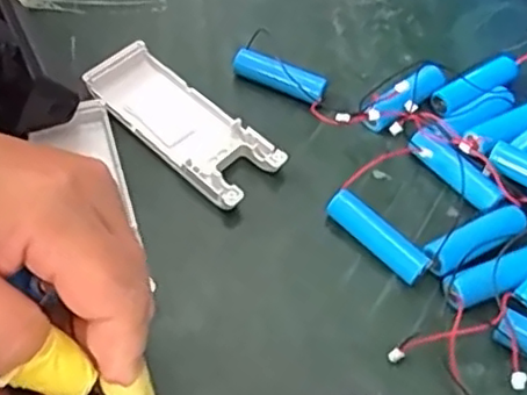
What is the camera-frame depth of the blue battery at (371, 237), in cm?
31.5
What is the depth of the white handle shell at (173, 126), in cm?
35.3
